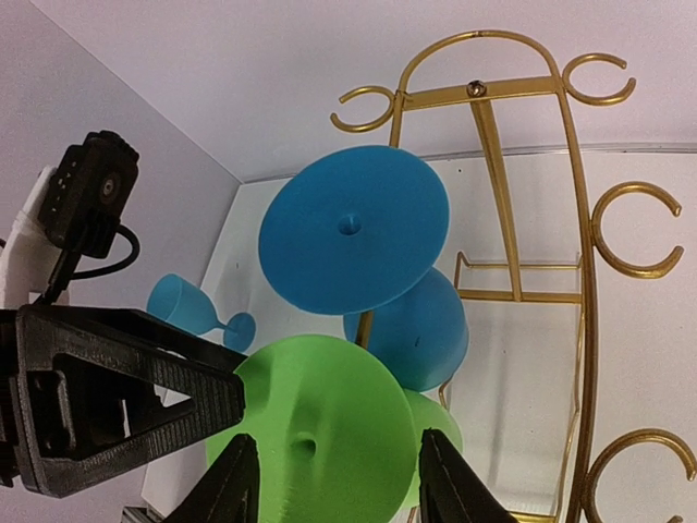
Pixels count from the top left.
**Question:** how far sideways is the rack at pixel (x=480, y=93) from the tool tip
**Answer:** 65 millimeters right

**Question:** What is the forward (approach-axis) distance from the jaw tips to the rack?
**Answer:** 108 millimeters

